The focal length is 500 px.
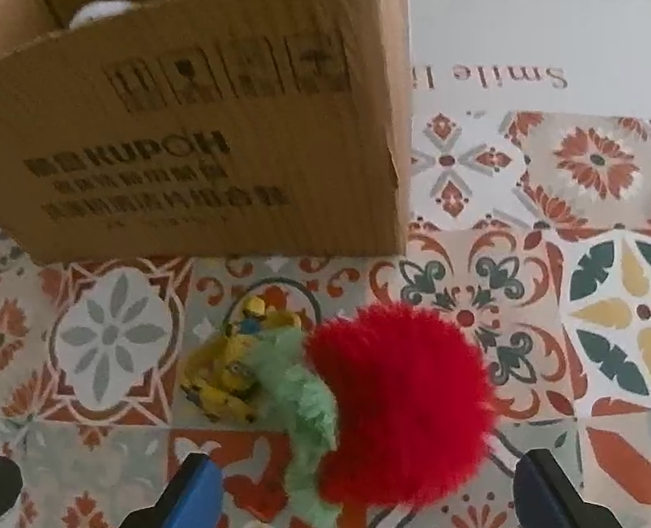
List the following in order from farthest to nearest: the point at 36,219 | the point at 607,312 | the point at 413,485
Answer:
the point at 36,219 > the point at 607,312 > the point at 413,485

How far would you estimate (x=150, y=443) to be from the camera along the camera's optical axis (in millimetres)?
217

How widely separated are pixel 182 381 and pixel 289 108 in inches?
5.00

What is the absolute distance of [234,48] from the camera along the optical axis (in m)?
0.14

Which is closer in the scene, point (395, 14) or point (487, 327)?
point (395, 14)

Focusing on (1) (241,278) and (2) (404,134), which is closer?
(2) (404,134)

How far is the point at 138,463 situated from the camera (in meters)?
0.21

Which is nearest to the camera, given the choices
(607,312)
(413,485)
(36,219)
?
(413,485)

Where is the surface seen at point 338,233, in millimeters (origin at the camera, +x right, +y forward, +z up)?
(6, 230, 14)

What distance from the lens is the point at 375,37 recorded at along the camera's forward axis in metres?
0.14

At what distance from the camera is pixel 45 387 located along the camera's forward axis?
0.24 meters

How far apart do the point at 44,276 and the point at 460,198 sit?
0.26m

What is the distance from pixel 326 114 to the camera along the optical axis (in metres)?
0.17

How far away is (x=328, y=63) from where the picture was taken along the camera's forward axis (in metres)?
0.14

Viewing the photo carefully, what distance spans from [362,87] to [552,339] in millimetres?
141

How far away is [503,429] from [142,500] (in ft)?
0.55

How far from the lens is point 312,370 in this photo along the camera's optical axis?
0.516ft

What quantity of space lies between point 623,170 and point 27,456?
0.38 meters

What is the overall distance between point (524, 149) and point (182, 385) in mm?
225

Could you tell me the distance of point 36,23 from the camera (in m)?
0.26

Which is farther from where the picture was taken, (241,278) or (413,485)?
(241,278)

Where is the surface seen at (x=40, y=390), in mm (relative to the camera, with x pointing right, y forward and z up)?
(-162, 243, -66)

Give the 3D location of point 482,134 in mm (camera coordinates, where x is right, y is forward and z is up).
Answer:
(92, 283, 80)
